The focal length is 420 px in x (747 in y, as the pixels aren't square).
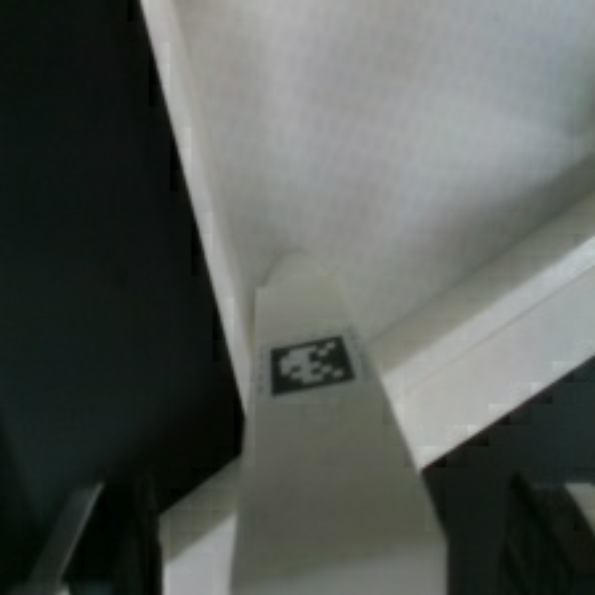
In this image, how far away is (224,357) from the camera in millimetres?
191

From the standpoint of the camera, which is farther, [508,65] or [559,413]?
[559,413]

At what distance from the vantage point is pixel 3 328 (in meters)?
0.184

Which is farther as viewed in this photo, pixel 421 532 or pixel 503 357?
pixel 503 357

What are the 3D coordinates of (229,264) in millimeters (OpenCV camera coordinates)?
(-28, -6, 163)

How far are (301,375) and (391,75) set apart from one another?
0.356 ft

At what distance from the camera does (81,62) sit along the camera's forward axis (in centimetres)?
17.1

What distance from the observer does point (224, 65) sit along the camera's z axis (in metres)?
0.172

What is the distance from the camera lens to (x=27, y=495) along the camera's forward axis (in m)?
0.196

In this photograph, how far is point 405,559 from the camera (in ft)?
0.234

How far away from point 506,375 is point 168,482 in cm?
15.1

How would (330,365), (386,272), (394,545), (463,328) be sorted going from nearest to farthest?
(394,545) → (330,365) → (463,328) → (386,272)

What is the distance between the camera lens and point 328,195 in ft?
0.597

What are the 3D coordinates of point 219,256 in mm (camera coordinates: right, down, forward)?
(-31, -8, 156)

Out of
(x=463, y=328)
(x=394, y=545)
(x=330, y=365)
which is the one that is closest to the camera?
(x=394, y=545)

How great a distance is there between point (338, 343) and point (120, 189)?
0.118 meters

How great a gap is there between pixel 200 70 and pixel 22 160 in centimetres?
7.8

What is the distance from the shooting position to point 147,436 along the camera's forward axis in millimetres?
195

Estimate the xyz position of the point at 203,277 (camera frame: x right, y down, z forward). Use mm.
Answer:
(-44, -4, 186)

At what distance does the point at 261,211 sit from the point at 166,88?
0.164 ft

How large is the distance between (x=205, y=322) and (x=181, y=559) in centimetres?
5.7

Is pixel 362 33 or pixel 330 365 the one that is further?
pixel 362 33

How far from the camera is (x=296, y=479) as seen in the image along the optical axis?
85mm
